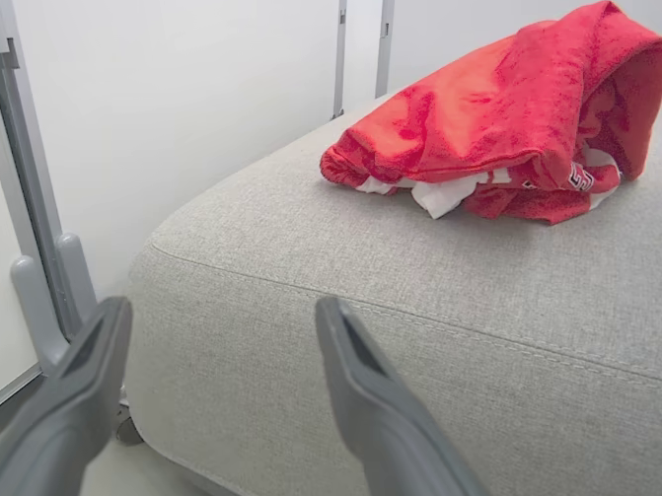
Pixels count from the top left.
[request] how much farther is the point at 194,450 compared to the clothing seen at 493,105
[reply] Behind the clothing seen at 493,105, at a greater camera distance, sits the point at 194,450, by 7cm.
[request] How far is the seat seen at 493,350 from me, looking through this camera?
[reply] The seat seen at 493,350 appears at a camera distance of 30cm.
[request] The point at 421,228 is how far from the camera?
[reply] From where the picture was taken, the point at 421,228 is about 38cm away.
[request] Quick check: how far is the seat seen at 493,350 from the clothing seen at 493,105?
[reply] The distance of the seat seen at 493,350 from the clothing seen at 493,105 is about 17cm.
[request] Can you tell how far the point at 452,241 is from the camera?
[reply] The depth of the point at 452,241 is 37cm.
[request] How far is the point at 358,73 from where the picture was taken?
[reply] From where the picture was taken, the point at 358,73 is about 152cm away.
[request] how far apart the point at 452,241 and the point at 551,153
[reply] In the real scene, the point at 452,241 and the point at 551,153 are separated by 9cm, point to point.
